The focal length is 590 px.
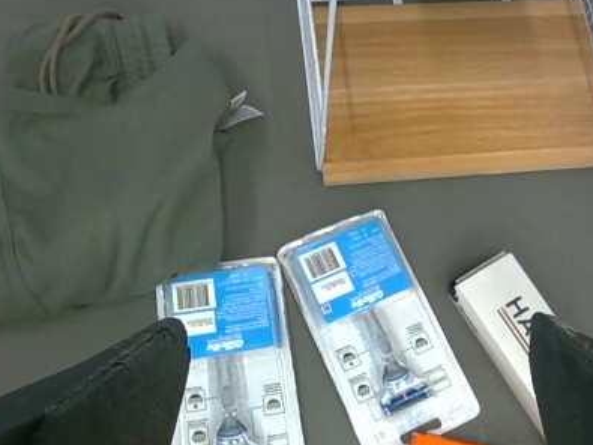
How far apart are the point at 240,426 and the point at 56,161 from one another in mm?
245

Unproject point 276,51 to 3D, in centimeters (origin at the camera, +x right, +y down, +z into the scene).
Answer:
(-1.8, -16.7, 58.9)

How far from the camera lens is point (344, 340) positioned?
0.49 m

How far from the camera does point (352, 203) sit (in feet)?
1.75

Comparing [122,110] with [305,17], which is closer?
[122,110]

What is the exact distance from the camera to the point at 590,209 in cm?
52.9

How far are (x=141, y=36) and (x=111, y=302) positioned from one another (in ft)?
0.79

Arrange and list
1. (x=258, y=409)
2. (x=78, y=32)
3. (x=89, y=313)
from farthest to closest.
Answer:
1. (x=78, y=32)
2. (x=89, y=313)
3. (x=258, y=409)

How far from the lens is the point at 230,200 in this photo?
1.756 feet

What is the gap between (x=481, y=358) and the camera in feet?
1.59

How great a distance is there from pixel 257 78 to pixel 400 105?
14.0 centimetres

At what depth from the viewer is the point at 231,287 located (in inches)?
19.27

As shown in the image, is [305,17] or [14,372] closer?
[14,372]

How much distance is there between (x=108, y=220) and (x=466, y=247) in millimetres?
299

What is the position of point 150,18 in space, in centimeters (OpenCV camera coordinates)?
(-13.2, -18.6, 56.3)

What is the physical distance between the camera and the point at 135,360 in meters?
0.12

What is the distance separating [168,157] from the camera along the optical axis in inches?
17.66

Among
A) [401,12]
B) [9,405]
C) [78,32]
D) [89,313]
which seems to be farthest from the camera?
[401,12]

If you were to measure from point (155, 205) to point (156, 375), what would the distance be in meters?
0.32

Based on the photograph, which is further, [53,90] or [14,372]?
[53,90]

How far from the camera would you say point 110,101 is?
1.756 feet

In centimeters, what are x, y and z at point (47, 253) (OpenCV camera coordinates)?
(-17.2, 2.2, 42.3)

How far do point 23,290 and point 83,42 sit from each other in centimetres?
23.4
